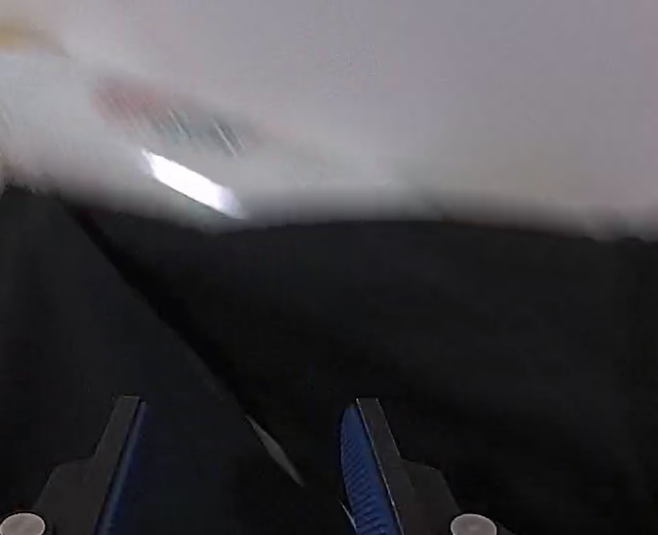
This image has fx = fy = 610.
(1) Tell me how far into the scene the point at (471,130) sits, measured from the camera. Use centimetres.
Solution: 18.9
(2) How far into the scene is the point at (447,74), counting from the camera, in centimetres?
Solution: 18.1
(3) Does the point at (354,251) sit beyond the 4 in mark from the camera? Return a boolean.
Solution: True
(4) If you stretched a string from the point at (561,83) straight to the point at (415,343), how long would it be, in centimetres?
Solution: 8.7
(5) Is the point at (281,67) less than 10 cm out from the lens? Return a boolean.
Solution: False
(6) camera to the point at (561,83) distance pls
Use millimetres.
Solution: 165
